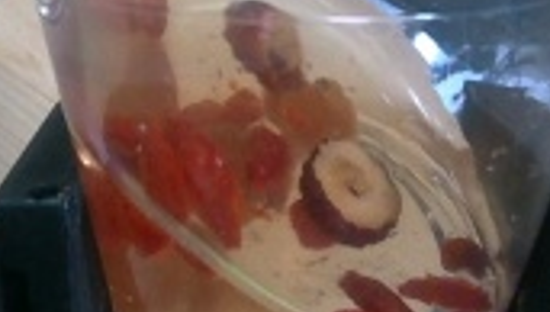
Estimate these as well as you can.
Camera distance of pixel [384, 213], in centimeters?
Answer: 7.1 cm
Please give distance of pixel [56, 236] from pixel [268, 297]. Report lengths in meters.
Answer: 0.023 m
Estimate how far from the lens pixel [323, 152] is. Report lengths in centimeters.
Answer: 6.7 cm
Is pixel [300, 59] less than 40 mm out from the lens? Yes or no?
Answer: No
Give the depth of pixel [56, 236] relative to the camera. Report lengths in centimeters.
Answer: 7.1 cm
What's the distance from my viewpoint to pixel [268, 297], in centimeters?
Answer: 7.5 cm
